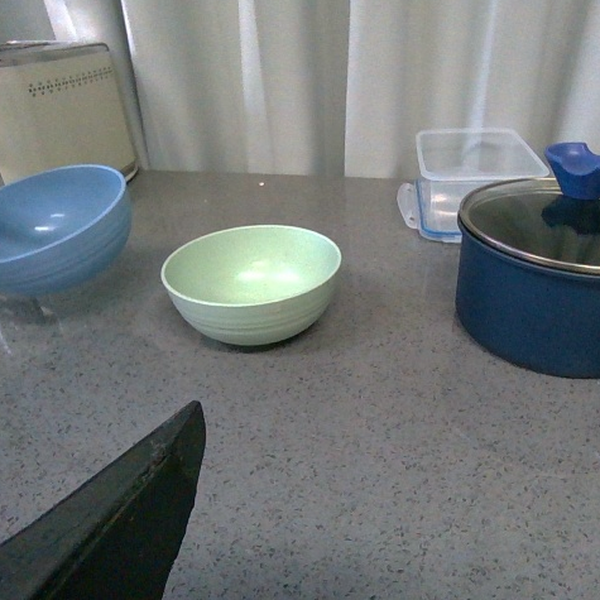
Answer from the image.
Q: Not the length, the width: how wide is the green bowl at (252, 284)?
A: 12.0 centimeters
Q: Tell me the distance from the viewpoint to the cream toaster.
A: 53.9 centimeters
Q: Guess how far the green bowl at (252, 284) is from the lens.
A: 42.5 centimeters
